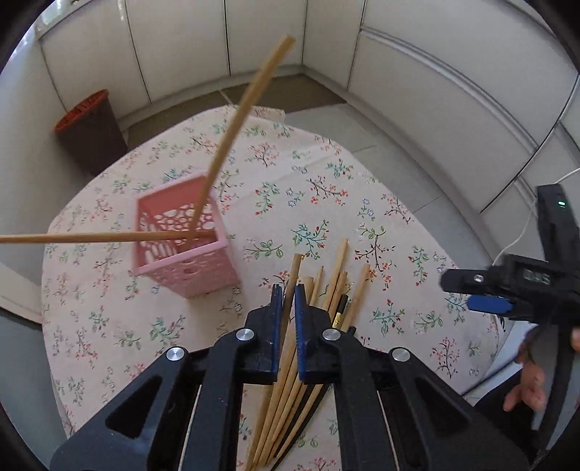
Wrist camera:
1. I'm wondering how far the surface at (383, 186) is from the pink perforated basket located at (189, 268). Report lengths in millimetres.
~281 millimetres
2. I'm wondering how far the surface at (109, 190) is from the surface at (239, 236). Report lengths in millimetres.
~252 millimetres
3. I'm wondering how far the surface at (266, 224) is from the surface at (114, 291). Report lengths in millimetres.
~218 millimetres
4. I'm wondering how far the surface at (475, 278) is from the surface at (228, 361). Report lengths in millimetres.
~167 millimetres
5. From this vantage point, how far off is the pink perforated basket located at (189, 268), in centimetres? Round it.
~15 centimetres
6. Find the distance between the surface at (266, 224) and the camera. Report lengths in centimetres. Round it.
~27 centimetres
